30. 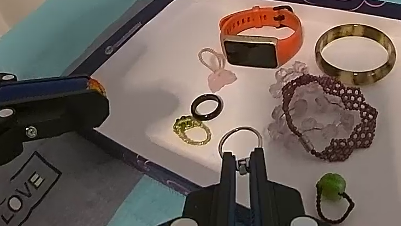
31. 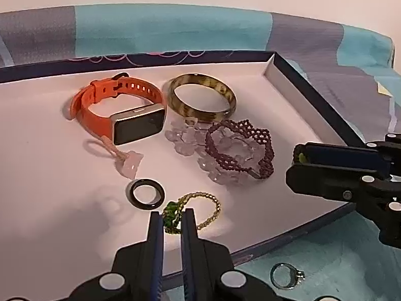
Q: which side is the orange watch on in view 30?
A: right
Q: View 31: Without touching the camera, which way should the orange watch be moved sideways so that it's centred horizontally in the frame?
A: right
